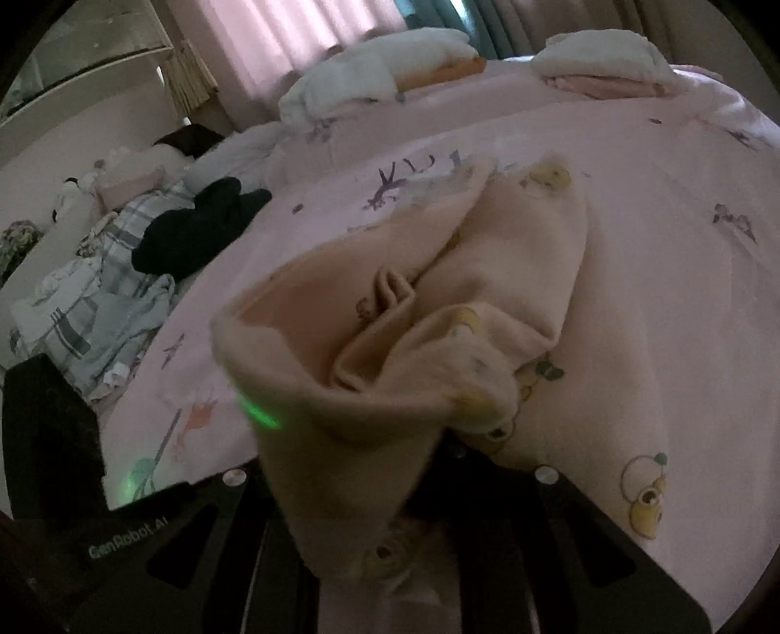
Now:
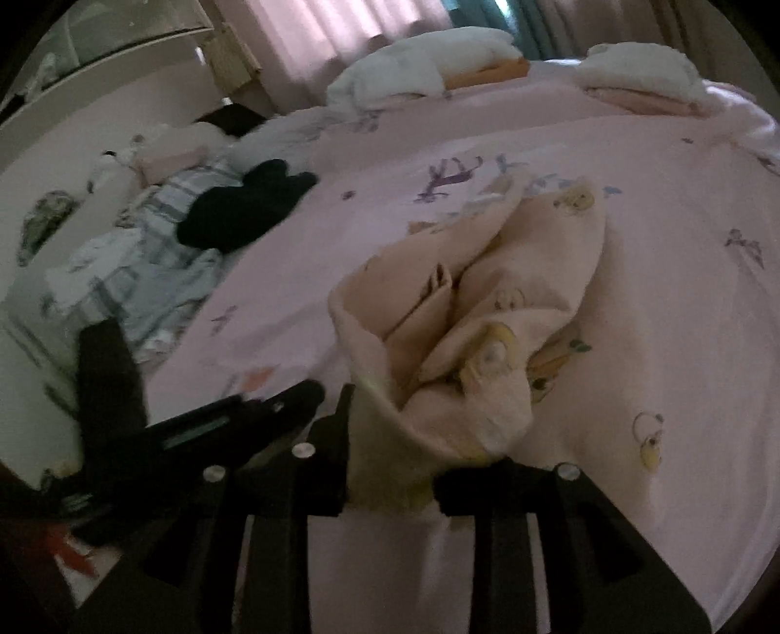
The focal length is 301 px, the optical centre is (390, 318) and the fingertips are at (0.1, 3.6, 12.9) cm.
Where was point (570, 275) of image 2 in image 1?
[549, 272]
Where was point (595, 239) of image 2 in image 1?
[576, 223]
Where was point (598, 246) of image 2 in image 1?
[581, 231]
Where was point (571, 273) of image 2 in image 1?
[551, 269]
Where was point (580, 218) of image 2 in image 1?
[556, 201]
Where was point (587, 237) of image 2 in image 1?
[566, 223]
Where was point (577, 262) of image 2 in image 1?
[557, 254]
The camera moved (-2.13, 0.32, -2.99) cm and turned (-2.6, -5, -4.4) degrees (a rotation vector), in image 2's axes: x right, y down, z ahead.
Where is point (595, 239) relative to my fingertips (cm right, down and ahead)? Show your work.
In image 1: (576, 223)
Lens distortion: too large to triangulate
Depth ≈ 14.3 cm
Right of the camera ≈ 12.1 cm
Down from the camera ≈ -4.7 cm
From the fingertips = (right, down, depth) − fingertips = (12.1, -4.7, 14.3) − (0.1, 3.6, 12.9) = (12.0, -8.3, 1.4) cm
Is that point where the fingertips would close? no
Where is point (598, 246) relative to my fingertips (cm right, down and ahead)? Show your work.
In image 1: (581, 231)
Lens distortion: too large to triangulate
Depth ≈ 14.1 cm
Right of the camera ≈ 12.1 cm
Down from the camera ≈ -4.2 cm
From the fingertips = (right, down, depth) − fingertips = (12.1, -4.2, 14.1) − (0.1, 3.6, 12.9) = (12.0, -7.8, 1.2) cm
Is that point where the fingertips would close? no
